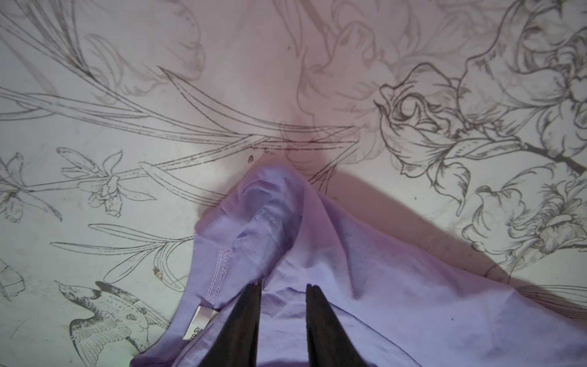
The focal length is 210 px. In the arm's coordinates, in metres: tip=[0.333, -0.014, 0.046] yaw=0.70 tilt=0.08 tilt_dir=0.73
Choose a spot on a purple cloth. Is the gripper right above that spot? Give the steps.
Purple cloth: at (272, 239)
Where the gripper would land: (280, 243)
Error right in the picture: about -0.004 m
Error up in the picture: about 0.002 m
Picture right, in the arm's axes = (cos(yaw), sin(yaw)) = (cos(0.70), sin(0.70)) = (0.765, 0.644)
Picture up, in the arm's axes = (-sin(yaw), cos(yaw)) = (-0.644, 0.765)
Move = error right * picture right + error up * picture up = -0.004 * (0.765, 0.644) + 0.002 * (-0.644, 0.765) = (-0.004, -0.001) m
Goal = tip + move = (0.333, -0.014) + (-0.004, -0.001) = (0.329, -0.015) m
Length of the move = sqrt((-0.004)^2 + (-0.001)^2) = 0.004 m
Lined up (within 0.02 m)? 0.004 < 0.02, so yes
